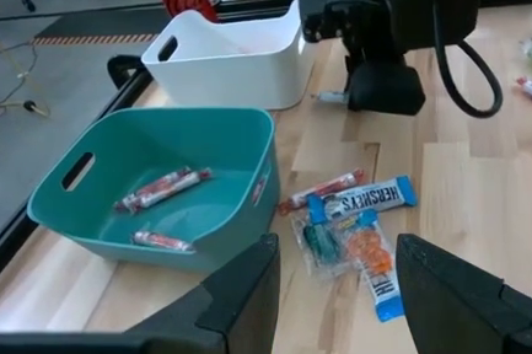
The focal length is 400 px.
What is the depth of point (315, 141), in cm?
43.6
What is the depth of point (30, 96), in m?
2.539
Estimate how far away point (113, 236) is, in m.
0.393
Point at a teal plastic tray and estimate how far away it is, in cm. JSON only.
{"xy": [140, 144], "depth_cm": 42.8}
